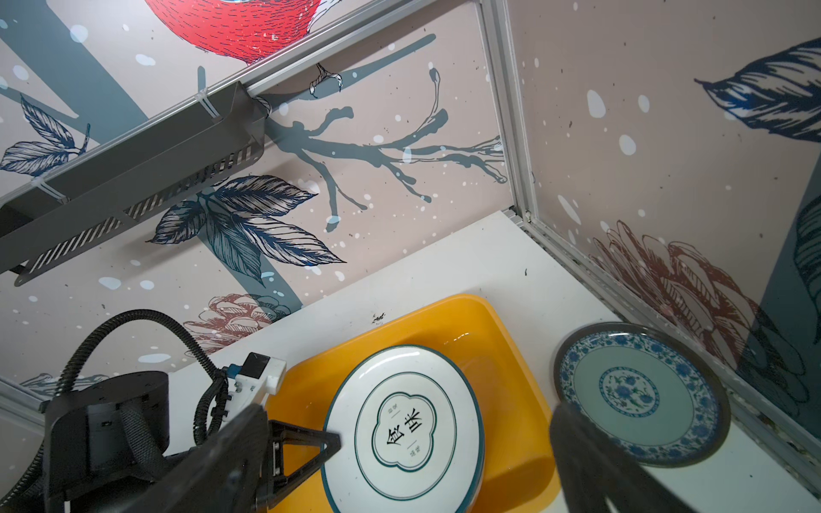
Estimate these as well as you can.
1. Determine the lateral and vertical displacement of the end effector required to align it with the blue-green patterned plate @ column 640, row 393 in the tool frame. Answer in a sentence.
To center the blue-green patterned plate @ column 640, row 393 on the tool axis, the gripper moves 0.257 metres right and 0.185 metres down.
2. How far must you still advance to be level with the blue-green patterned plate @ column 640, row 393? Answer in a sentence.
Along where the gripper points, the separation between its tips and the blue-green patterned plate @ column 640, row 393 is 0.161 metres.
